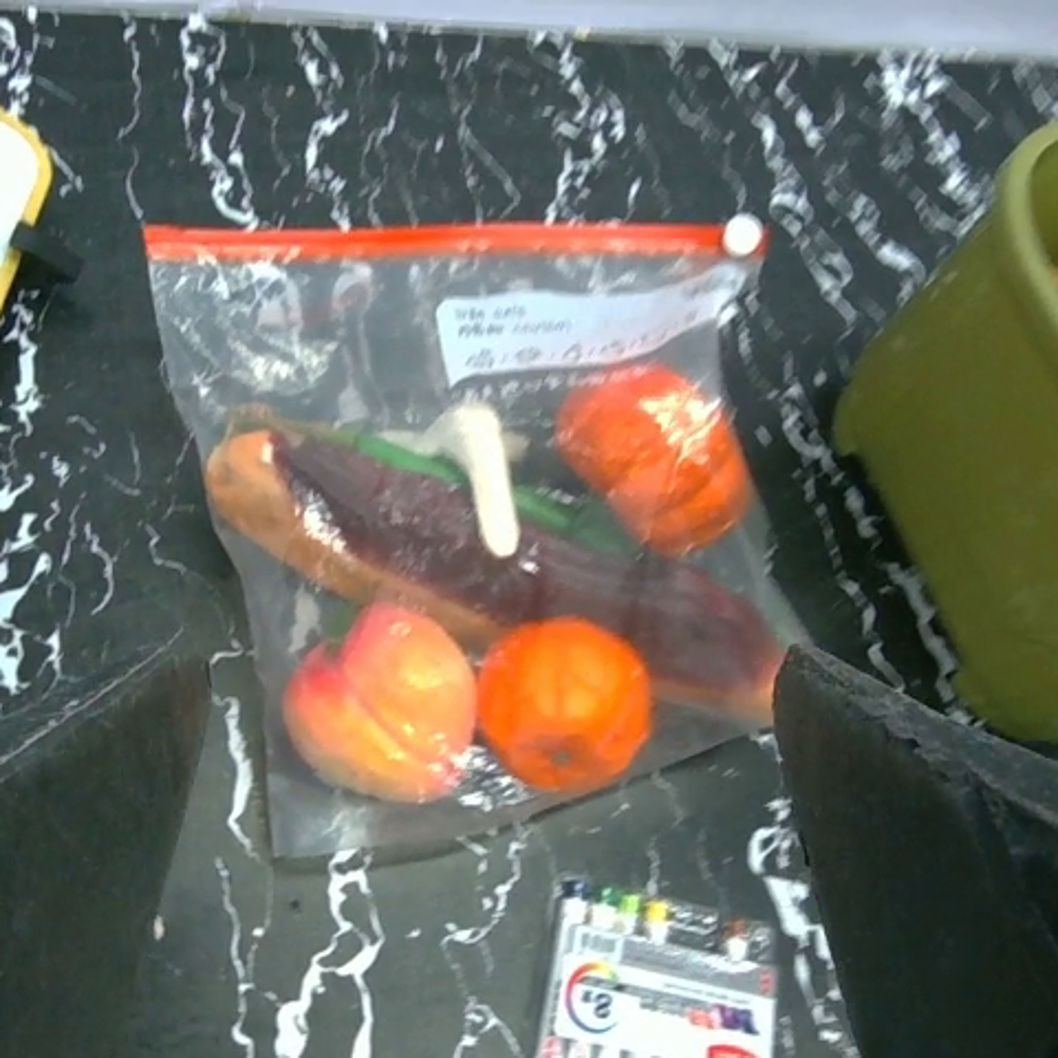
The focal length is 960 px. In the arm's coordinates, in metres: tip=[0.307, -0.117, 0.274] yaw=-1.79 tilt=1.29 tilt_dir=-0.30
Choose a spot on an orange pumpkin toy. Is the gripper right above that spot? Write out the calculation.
Orange pumpkin toy: at (565, 688)
Going straight down, the gripper lands at: (320, 828)
Error right in the image ≈ 0.083 m
Error up in the image ≈ 0.048 m
Image right, in the arm's axes = (cos(yaw), sin(yaw)) = (cos(-1.79), sin(-1.79)) = (-0.217, -0.976)
Image up, in the arm's axes = (-sin(yaw), cos(yaw)) = (0.976, -0.217)
Move = error right * image right + error up * image up = 0.083 * (-0.217, -0.976) + 0.048 * (0.976, -0.217) = (0.029, -0.091) m
Target = tip + move = (0.307, -0.117) + (0.029, -0.091) = (0.336, -0.208) m
Distance to move = sqrt(0.029^2 + (-0.091)^2) = 0.096 m
Lined up (within 0.02 m)? 0.096 >= 0.02, so no
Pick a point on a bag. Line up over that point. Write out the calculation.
Bag: at (448, 391)
Going straight down, the gripper lands at: (320, 828)
Error right in the image ≈ 0.028 m
Error up in the image ≈ 0.154 m
Image right, in the arm's axes = (cos(yaw), sin(yaw)) = (cos(-1.79), sin(-1.79)) = (-0.217, -0.976)
Image up, in the arm's axes = (-sin(yaw), cos(yaw)) = (0.976, -0.217)
Move = error right * image right + error up * image up = 0.028 * (-0.217, -0.976) + 0.154 * (0.976, -0.217) = (0.144, -0.061) m
Target = tip + move = (0.307, -0.117) + (0.144, -0.061) = (0.451, -0.178) m
Distance to move = sqrt(0.144^2 + (-0.061)^2) = 0.156 m
Already lined up (within 0.02 m)? 0.156 >= 0.02, so no
